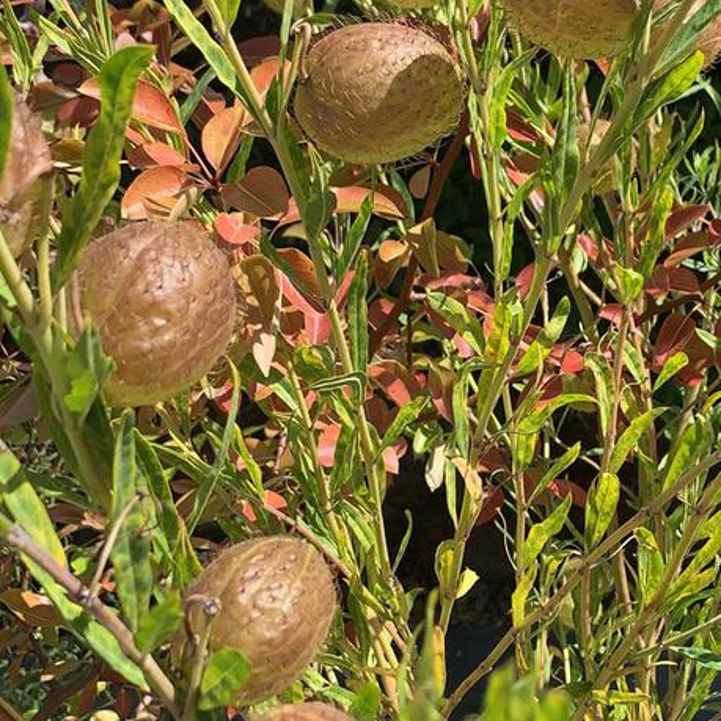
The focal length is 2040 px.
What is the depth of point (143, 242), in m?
0.612
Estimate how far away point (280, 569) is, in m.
0.623
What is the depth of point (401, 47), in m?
0.710
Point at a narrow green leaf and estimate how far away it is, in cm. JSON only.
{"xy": [101, 156], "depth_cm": 57.8}
